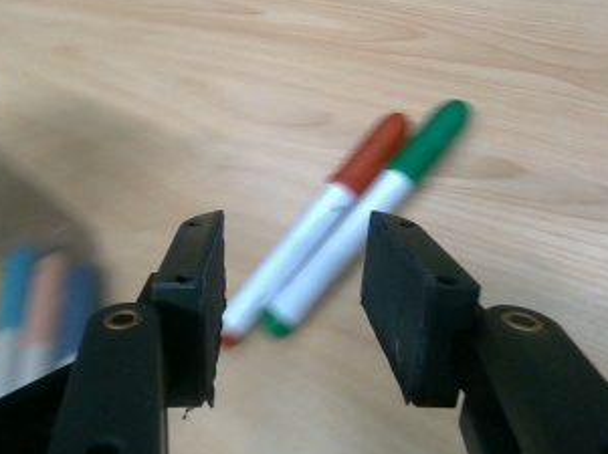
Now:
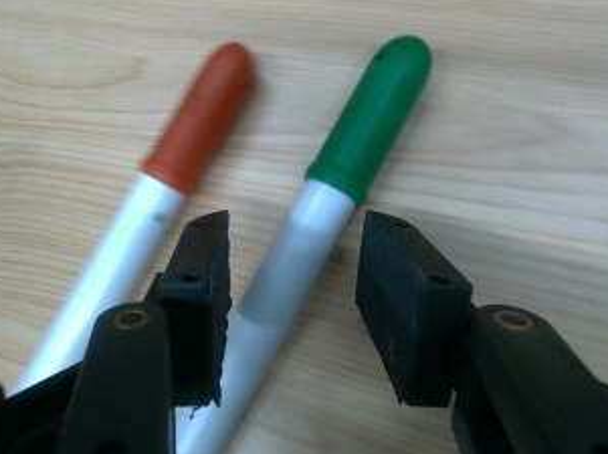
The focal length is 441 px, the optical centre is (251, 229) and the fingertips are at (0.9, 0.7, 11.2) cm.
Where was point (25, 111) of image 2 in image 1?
[240, 135]
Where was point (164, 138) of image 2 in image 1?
[349, 163]
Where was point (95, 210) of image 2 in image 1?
[289, 205]
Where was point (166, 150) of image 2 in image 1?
[353, 171]
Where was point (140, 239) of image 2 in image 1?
[321, 225]
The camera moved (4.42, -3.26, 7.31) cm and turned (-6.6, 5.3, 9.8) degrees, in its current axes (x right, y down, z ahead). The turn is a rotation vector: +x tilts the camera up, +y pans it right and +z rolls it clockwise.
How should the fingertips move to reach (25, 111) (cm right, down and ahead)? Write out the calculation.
Match in image 1: (240, 135)
Lens distortion: small
Without the rotation = (240, 135) rotated by (6.6, -5.3, -9.8) degrees = (177, 86)
Parallax in x = 177 - 25 = 152 px
Pixels from centre = 177 - 251 = -74 px
Depth = (focal length · move right - pixels from centre · move ahead) / parallax = (441 · 4.42 - (-74) · 7.31) / 152 = (1949.22 - (-540.94)) / 152 = 2490.16 / 152 = 16.4 cm
Right of the camera = (x - centre x) · depth / focal length = (25 - 251) · 16.4 / 441 = -8.4 cm
Down from the camera = (y - centre y) · depth / focal length = (111 - 229) · 16.4 / 441 = -4.4 cm
From the fingertips = (right, down, depth) - fingertips = (-8.4, -4.4, 16.4) - (0.9, 0.7, 11.2) = (-9.3, -5.1, 5.2) cm
Would the fingertips close on that exact spot? no
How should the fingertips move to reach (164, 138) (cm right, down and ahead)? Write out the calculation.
Match in image 1: (349, 163)
Lens distortion: small
Without the rotation = (349, 163) rotated by (6.6, -5.3, -9.8) degrees = (292, 99)
Parallax in x = 292 - 164 = 128 px
Pixels from centre = 292 - 251 = 41 px
Depth = (focal length · move right - pixels from centre · move ahead) / parallax = (441 · 4.42 - 41 · 7.31) / 128 = (1949.22 - 299.71) / 128 = 1649.51 / 128 = 12.9 cm
Right of the camera = (x - centre x) · depth / focal length = (164 - 251) · 12.9 / 441 = -2.5 cm
Down from the camera = (y - centre y) · depth / focal length = (138 - 229) · 12.9 / 441 = -2.7 cm
From the fingertips = (right, down, depth) - fingertips = (-2.5, -2.7, 12.9) - (0.9, 0.7, 11.2) = (-3.4, -3.4, 1.7) cm
Would the fingertips close on that exact spot? no
